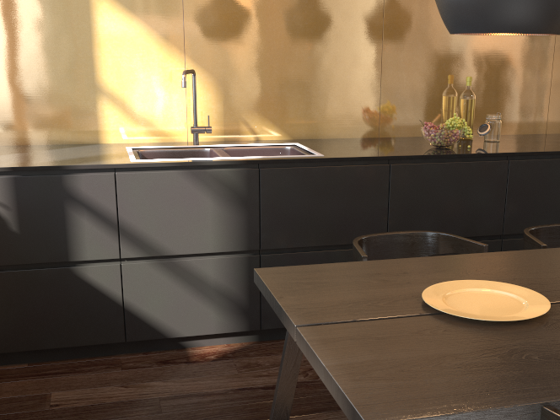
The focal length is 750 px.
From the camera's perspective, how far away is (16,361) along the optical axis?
3339 mm

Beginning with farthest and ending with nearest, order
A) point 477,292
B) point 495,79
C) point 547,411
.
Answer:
point 495,79, point 477,292, point 547,411

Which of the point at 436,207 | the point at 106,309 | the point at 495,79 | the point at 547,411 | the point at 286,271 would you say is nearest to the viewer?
the point at 547,411

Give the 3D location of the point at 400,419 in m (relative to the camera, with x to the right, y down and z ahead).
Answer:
(0.23, 0.41, 1.42)

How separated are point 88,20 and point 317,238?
5.07ft

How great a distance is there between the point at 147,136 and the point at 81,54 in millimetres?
502

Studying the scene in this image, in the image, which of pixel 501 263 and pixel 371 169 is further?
pixel 371 169

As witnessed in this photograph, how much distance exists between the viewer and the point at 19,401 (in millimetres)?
2986

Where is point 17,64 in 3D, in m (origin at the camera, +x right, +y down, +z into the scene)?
(-1.27, -0.70, 3.72)

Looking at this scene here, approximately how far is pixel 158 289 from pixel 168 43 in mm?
1290

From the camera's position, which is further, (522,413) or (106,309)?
(106,309)

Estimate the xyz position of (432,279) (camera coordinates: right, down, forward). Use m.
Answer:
(0.48, 0.22, 2.31)

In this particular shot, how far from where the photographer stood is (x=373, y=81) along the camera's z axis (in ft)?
13.6

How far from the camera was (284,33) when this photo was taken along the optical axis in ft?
13.1

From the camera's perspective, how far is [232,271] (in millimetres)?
3450

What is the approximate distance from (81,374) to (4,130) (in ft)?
4.34

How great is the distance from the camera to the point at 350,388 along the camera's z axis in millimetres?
1559

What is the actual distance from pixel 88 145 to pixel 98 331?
0.99 meters

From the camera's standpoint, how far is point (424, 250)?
117 inches

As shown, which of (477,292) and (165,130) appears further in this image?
(165,130)

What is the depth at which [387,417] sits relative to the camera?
1.43 metres

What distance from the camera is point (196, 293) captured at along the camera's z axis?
3.43m

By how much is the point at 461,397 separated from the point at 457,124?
2457 millimetres
